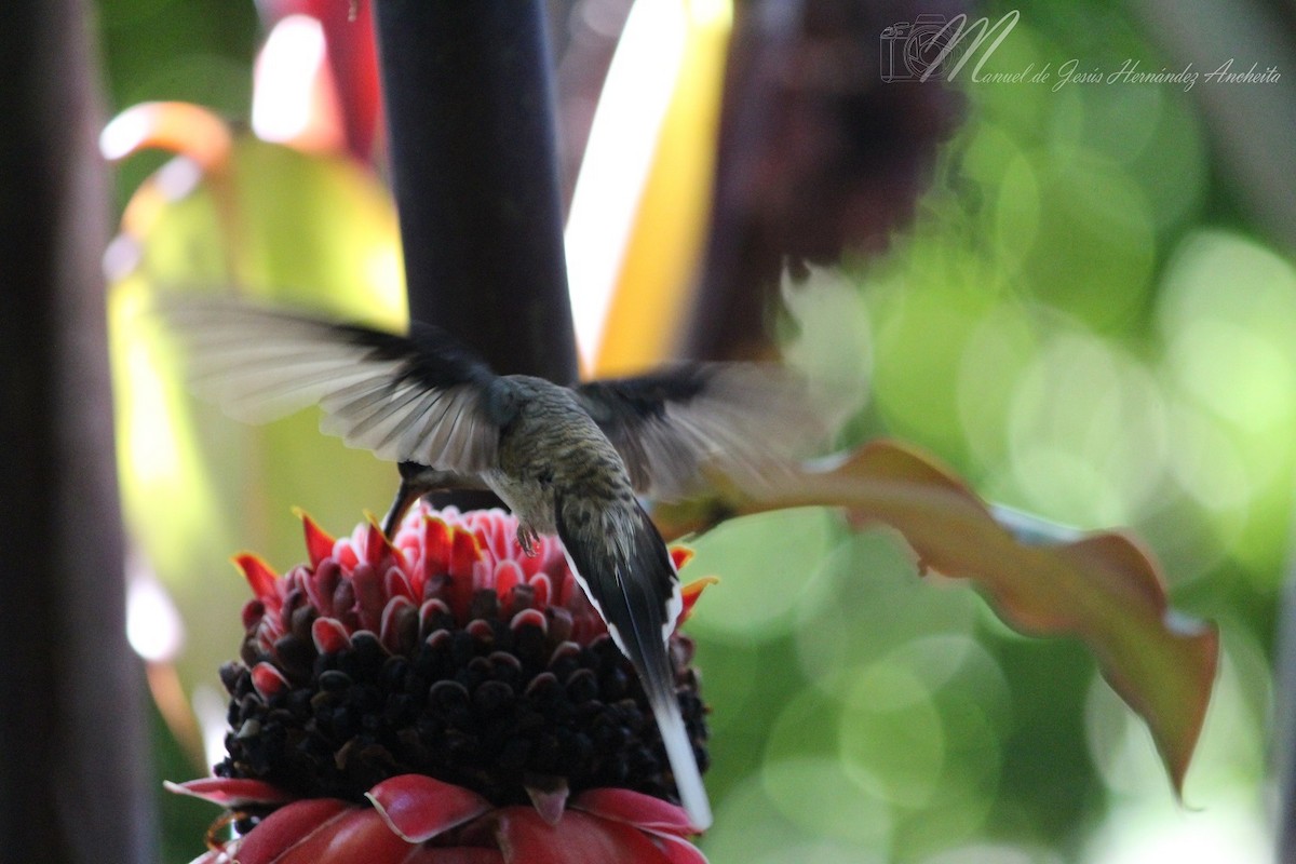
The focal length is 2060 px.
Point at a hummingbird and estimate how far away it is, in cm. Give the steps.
Pixel: (520, 450)
Edge pixels: (157, 306), (764, 487)
Size in the image = √((764 − 157)² + (487 − 306)²) = 633 px
Physical size ≈ 14.8 cm
Depth = focal length × physical size / size in the image = 2060 × 14.8 / 633 = 48.2 cm
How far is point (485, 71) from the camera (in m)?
0.462
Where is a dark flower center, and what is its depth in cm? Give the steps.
Pixel: (454, 709)
Edge pixels: (232, 709), (702, 709)
Size in the image = 702 − 232 = 470 px
Physical size ≈ 10.5 cm
Depth = focal length × physical size / size in the image = 2060 × 10.5 / 470 = 46.0 cm
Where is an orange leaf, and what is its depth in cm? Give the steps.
Pixel: (1038, 582)
Edge pixels: (801, 473), (1210, 687)
Size in the image = √((1210 − 801)² + (687 − 473)²) = 462 px
Physical size ≈ 11.5 cm
Depth = focal length × physical size / size in the image = 2060 × 11.5 / 462 = 51.3 cm
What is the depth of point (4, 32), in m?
0.417
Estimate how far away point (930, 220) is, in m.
0.662
